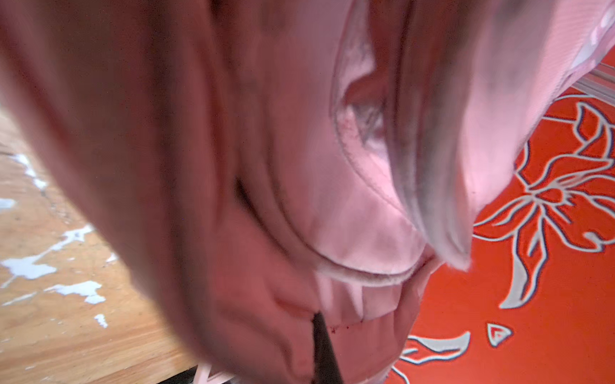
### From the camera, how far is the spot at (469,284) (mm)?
496mm

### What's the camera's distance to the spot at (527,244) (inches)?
18.4in

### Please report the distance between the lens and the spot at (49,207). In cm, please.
8.5cm

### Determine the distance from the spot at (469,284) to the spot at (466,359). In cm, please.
13.0cm

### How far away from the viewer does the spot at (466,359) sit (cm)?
47.7cm

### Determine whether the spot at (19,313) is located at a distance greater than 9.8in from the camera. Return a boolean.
False

